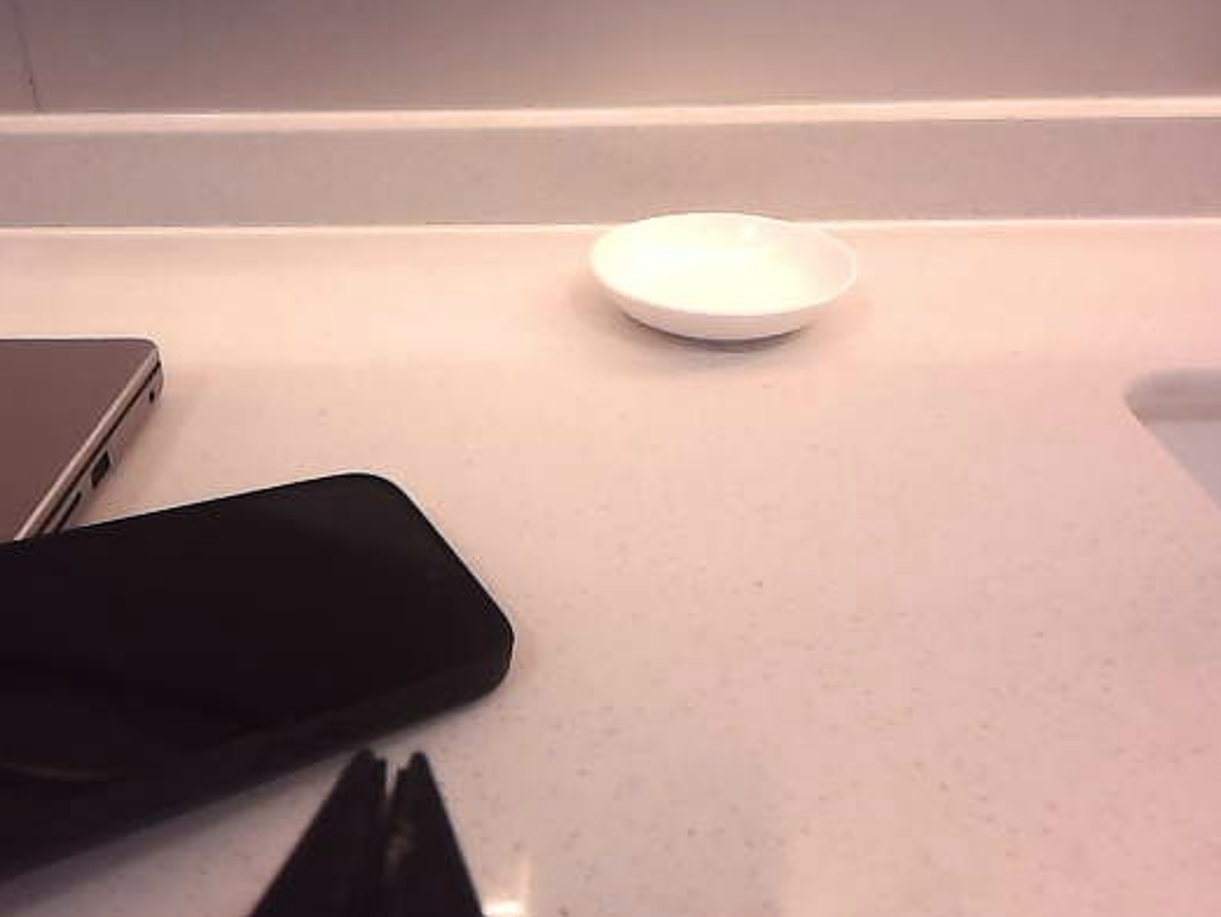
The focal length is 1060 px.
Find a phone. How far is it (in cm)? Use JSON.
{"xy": [87, 681], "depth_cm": 22.2}
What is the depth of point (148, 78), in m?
0.500
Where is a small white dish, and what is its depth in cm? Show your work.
Position in the image: (723, 274)
Edge pixels: (595, 279), (857, 279)
Size in the image = 857 - 595 = 262 px
Actual size ≈ 9.8 cm
Distance from the camera = focal length · actual size / size in the image = 1060 · 9.8 / 262 = 39.6 cm
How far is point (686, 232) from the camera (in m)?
0.454
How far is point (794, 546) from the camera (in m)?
0.291
